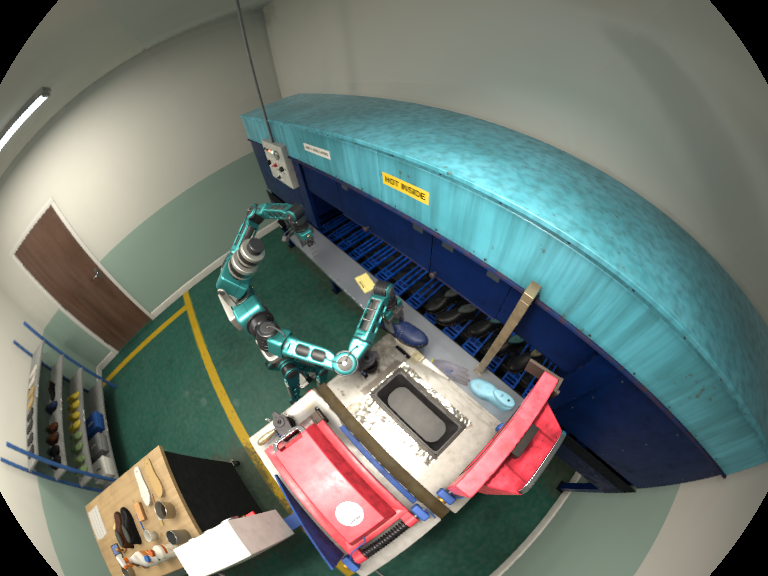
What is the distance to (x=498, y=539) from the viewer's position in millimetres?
1087

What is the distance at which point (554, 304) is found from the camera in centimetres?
63.6

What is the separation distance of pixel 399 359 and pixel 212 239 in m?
2.776

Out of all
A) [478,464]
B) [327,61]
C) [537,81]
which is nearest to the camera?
[478,464]

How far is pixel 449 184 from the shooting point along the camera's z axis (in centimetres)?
69.5

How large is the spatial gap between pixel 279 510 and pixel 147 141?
11.008 ft

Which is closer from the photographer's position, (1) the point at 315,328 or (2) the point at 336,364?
(2) the point at 336,364

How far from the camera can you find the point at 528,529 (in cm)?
108.5

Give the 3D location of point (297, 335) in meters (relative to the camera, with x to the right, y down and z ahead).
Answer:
(-0.775, 0.425, 2.234)

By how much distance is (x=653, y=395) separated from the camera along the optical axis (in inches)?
16.82

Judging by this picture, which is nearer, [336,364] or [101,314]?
[336,364]

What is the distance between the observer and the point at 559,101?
68.4 cm

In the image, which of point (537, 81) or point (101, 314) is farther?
point (101, 314)

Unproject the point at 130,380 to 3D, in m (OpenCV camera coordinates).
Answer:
(-3.014, 1.100, 1.927)

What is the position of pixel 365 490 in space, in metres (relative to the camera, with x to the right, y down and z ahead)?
(-0.062, 0.679, 0.695)

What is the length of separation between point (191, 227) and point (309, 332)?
1862 millimetres

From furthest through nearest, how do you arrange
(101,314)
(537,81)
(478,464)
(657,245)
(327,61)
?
(101,314), (327,61), (537,81), (657,245), (478,464)

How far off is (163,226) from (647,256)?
3.537 metres

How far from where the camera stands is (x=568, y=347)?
2.264ft

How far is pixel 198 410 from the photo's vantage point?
1791mm

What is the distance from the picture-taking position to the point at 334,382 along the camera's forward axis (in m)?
1.034

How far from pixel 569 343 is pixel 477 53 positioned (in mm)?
1233

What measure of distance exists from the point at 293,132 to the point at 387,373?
51.76 inches
